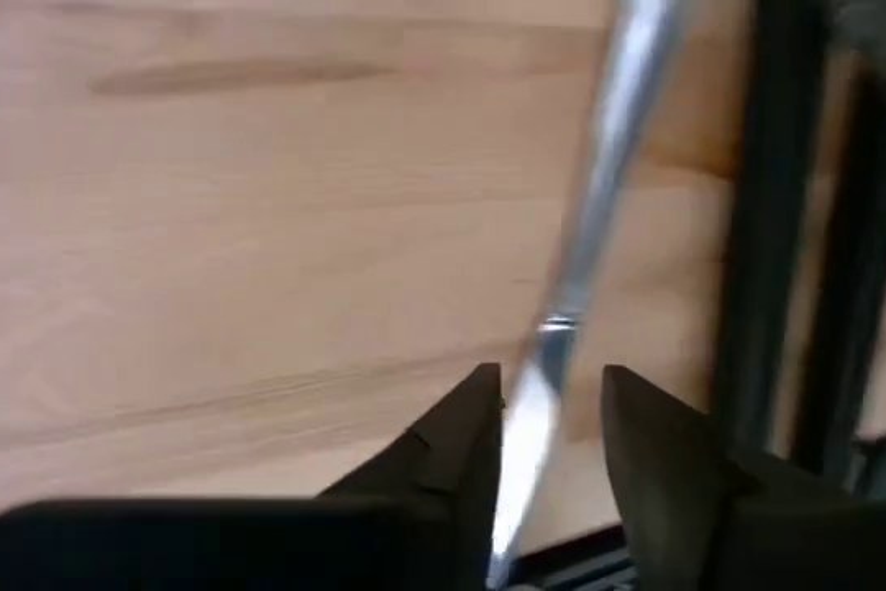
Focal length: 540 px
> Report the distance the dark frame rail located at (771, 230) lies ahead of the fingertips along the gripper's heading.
I'd say 9 cm.
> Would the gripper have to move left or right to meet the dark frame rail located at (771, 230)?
Confirmed: right.
